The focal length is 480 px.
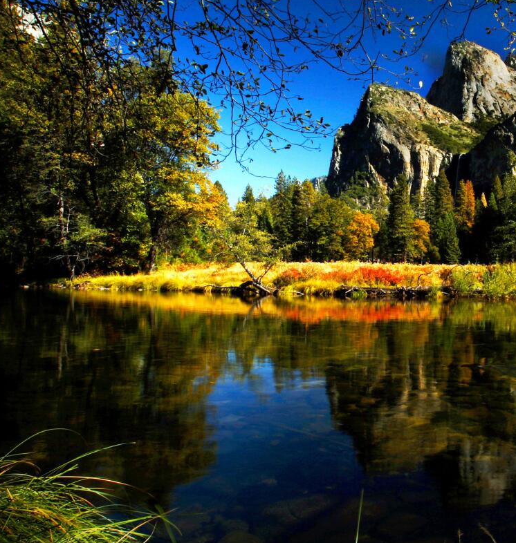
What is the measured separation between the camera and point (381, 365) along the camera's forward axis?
9.68 meters

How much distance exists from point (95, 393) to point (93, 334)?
545cm

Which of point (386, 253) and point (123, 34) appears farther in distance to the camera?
point (386, 253)

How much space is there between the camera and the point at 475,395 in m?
7.75

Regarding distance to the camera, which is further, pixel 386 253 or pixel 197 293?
pixel 386 253

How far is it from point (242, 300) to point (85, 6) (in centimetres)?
2019

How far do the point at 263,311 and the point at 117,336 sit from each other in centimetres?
779

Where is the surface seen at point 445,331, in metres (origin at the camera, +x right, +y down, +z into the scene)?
(5.27, 1.72, 14.50)

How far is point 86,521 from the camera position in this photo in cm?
230

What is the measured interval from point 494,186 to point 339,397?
234 feet

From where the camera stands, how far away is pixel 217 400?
7117mm

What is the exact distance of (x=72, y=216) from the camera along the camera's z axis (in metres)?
27.4

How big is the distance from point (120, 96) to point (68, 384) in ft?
17.4

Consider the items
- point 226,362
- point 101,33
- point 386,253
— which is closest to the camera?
point 101,33

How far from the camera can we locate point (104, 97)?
12.2 feet

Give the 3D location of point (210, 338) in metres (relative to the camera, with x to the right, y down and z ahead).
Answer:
(-1.26, 1.74, 12.23)

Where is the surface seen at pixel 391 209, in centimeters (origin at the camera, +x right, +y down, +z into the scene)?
(1812, -855, 6916)

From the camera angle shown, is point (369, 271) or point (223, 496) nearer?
point (223, 496)

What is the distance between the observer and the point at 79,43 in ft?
11.8

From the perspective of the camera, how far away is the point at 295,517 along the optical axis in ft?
12.7

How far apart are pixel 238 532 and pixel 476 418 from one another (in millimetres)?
4205

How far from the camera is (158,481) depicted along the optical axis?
4343mm

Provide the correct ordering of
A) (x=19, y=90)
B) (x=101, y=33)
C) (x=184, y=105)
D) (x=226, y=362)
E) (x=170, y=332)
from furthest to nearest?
1. (x=184, y=105)
2. (x=170, y=332)
3. (x=226, y=362)
4. (x=19, y=90)
5. (x=101, y=33)
